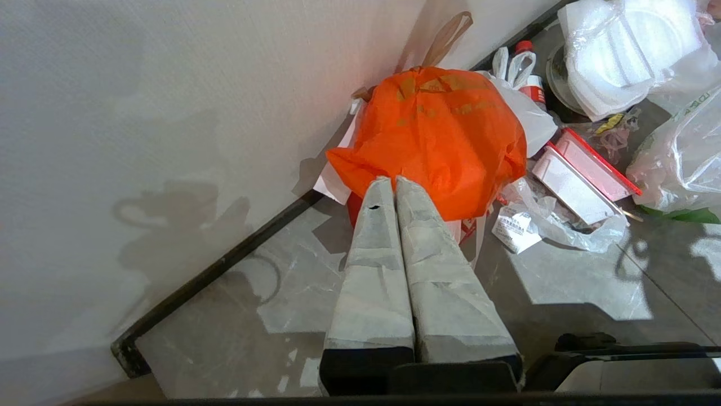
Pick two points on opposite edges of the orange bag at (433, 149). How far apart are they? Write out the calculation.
Real span ≈ 19.3 cm
Edge pixels: (374, 91), (489, 204)
Apparent span = √((489 − 374)² + (204 − 91)²) = 161 px
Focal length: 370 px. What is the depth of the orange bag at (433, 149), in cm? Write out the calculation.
Depth = focal length × real span ÷ apparent span = 370 × 19.3 ÷ 161 = 44.4 cm
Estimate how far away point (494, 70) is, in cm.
74.1
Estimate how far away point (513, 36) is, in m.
0.748
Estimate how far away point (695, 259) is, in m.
0.678
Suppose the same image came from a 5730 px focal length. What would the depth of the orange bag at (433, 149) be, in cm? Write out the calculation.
Depth = focal length × real span ÷ apparent span = 5730 × 19.3 ÷ 161 = 686.9 cm
